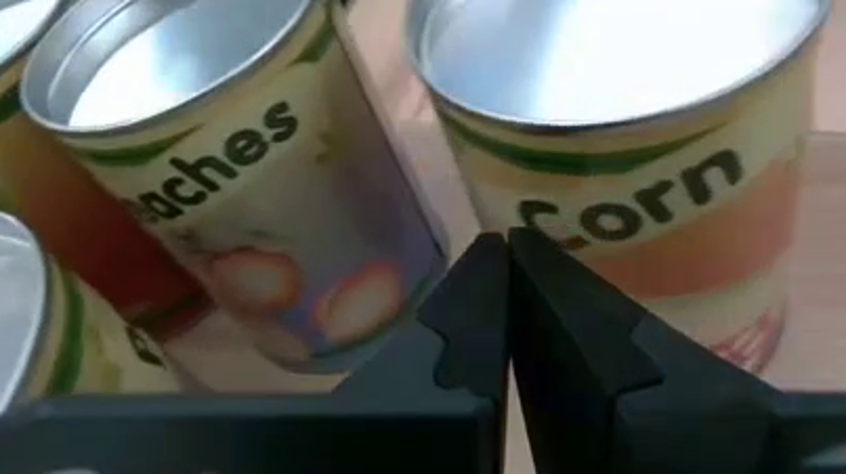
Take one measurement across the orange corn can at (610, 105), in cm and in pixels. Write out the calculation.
Actual size ≈ 6.3 cm
Endpoints: (421, 78), (805, 134)
Apparent size = √((805 - 421)² + (134 - 78)²) = 388 px
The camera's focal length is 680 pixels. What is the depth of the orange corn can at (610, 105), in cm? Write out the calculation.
Depth = focal length · actual size / apparent size = 680 · 6.3 / 388 = 11.0 cm
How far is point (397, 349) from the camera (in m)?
0.07
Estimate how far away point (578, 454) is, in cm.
6.9
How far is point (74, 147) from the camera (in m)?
0.13
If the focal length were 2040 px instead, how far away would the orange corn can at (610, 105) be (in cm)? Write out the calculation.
Depth = focal length · actual size / apparent size = 2040 · 6.3 / 388 = 33.1 cm
